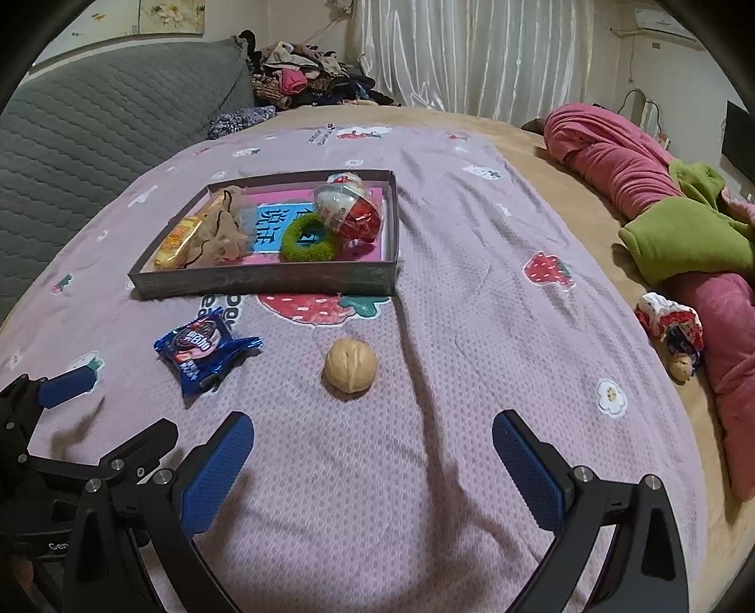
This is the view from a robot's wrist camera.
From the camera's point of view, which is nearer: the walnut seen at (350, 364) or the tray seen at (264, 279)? Going with the walnut.
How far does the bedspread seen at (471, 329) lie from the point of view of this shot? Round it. It's about 8 inches away.
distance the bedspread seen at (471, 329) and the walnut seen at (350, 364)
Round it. Roughly 4 inches.
